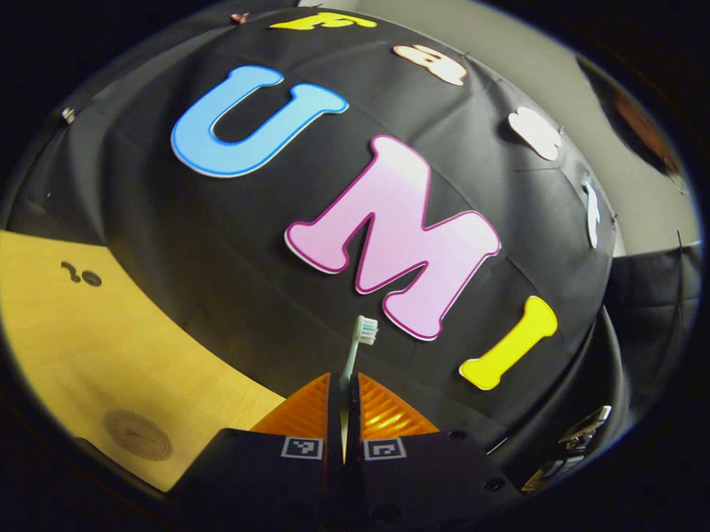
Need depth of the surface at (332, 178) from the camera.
about 390 millimeters

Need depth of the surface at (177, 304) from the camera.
about 388 millimeters

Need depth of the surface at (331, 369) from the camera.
about 426 millimeters

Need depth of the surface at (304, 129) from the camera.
about 371 millimeters

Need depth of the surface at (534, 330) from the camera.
about 479 millimeters

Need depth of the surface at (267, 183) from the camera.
about 370 millimeters

